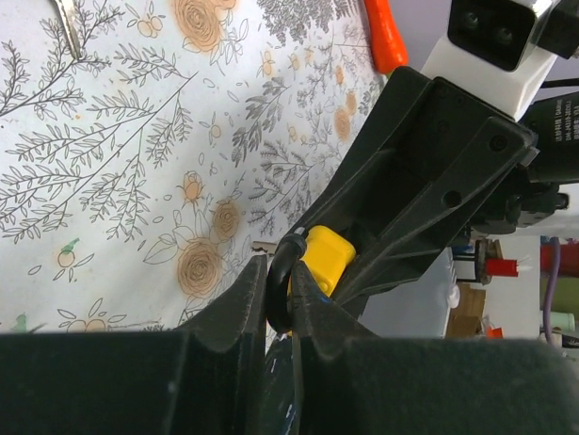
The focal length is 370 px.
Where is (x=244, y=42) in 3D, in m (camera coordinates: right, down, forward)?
(-0.036, -0.138, 0.292)

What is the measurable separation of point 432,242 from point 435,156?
1.89 inches

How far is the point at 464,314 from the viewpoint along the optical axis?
214.5cm

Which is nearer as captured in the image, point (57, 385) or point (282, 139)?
point (57, 385)

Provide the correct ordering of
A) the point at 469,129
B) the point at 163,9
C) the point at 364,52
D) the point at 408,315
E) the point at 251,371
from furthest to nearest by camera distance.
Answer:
the point at 408,315
the point at 364,52
the point at 163,9
the point at 469,129
the point at 251,371

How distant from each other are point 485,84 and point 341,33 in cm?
28.2

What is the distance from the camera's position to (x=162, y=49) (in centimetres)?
22.8

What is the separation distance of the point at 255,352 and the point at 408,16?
0.615 meters

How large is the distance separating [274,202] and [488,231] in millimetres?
190

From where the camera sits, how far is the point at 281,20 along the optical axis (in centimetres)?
33.3

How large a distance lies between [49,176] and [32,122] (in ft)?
0.083

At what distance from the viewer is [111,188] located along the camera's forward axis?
20.0 cm

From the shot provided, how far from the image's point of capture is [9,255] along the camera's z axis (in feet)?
0.525

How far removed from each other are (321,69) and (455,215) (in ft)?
0.842

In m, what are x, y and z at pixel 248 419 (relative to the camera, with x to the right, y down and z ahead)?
(-0.008, 0.041, 0.074)

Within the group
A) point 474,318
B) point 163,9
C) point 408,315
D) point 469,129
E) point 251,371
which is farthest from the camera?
point 474,318

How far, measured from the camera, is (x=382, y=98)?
20.4 centimetres

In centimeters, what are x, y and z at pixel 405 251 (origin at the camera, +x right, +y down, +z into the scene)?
(6.2, 1.8, 19.8)

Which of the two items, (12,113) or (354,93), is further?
(354,93)

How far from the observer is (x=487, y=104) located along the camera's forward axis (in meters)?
0.188

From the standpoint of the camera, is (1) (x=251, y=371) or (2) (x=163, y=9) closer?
(1) (x=251, y=371)

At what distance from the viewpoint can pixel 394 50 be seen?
489 millimetres

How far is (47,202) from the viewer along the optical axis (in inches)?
6.82
